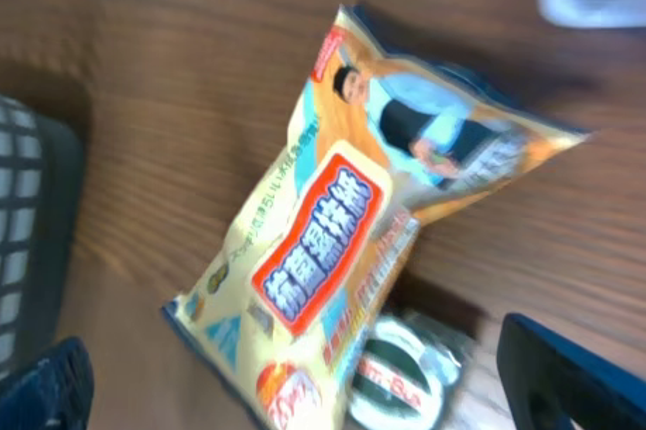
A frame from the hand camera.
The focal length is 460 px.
> Fingertips to the snack bag near 406,145, what's the distance in mm? Return JSON.
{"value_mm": 112}
